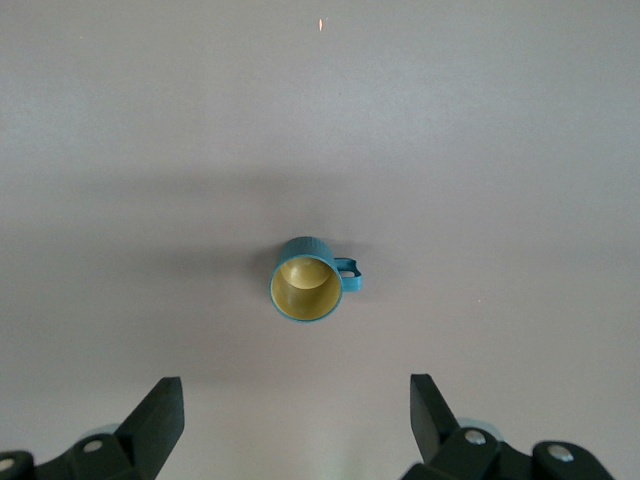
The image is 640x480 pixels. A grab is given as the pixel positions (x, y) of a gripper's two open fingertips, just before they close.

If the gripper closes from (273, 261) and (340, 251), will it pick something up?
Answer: Yes

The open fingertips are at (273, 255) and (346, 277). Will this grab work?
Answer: Yes

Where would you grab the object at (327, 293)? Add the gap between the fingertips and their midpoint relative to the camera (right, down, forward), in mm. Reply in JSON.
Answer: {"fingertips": [[274, 261], [340, 265]], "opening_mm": 90, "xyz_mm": [-20, 29, 522]}

